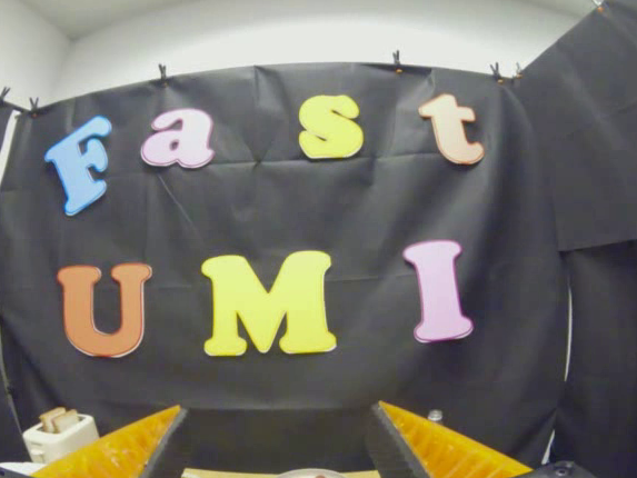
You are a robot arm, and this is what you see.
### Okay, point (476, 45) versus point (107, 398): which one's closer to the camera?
Point (107, 398).

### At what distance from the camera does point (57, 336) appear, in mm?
About 830 millimetres.

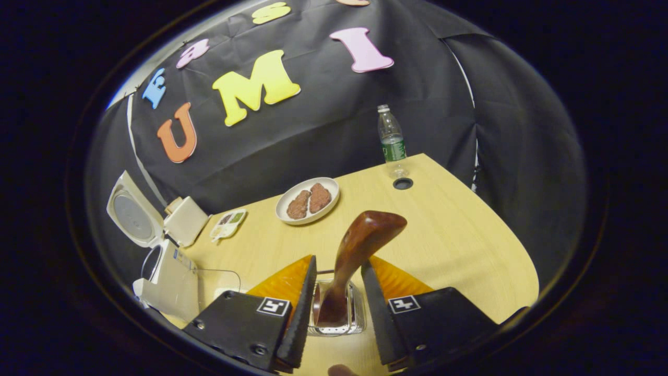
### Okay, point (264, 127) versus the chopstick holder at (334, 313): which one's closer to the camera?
The chopstick holder at (334, 313).

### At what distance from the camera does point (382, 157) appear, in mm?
About 656 millimetres.

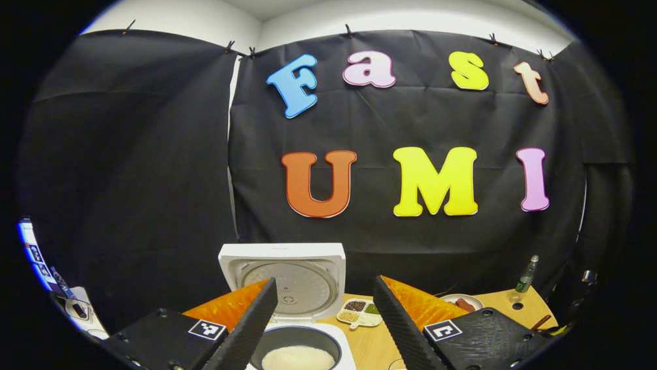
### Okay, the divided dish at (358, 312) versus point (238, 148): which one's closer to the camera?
The divided dish at (358, 312).

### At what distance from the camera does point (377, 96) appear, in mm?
About 750 millimetres.

